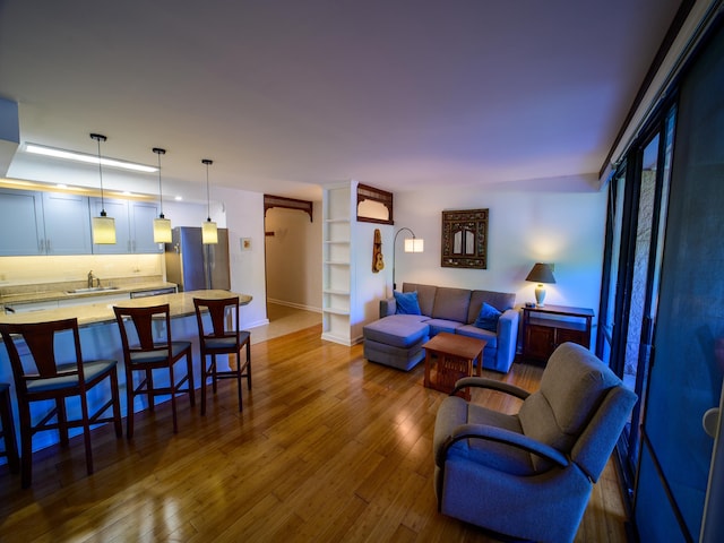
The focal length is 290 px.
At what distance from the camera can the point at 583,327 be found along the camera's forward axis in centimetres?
378

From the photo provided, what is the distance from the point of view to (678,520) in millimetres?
1117

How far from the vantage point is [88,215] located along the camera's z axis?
167 inches

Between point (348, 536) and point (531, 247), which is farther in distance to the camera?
point (531, 247)

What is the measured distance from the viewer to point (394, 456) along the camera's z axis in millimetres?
2260

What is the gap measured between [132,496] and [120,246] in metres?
3.94

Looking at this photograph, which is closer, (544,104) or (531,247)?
(544,104)

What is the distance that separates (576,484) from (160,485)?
8.24ft

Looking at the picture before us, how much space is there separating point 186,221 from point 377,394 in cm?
462

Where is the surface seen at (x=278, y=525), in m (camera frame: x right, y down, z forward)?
(-0.49, 1.48, 1.69)

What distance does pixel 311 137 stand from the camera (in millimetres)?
2633

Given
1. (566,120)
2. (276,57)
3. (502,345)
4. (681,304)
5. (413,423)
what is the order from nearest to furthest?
(681,304) → (276,57) → (566,120) → (413,423) → (502,345)

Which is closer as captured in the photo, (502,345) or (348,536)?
(348,536)

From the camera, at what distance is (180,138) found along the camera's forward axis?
2682 mm

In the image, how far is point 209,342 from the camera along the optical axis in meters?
2.91

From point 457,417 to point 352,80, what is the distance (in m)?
2.22

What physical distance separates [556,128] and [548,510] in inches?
105

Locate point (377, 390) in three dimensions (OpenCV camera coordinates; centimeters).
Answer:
(17, 135, 327)

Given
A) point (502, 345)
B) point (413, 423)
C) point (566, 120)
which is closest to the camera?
point (566, 120)

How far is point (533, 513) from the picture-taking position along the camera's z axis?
1492 mm

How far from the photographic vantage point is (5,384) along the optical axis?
1976 millimetres

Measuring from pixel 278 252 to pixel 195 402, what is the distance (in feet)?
16.6

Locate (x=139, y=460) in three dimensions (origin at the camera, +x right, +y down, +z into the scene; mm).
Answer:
(-1672, 1425, 2180)
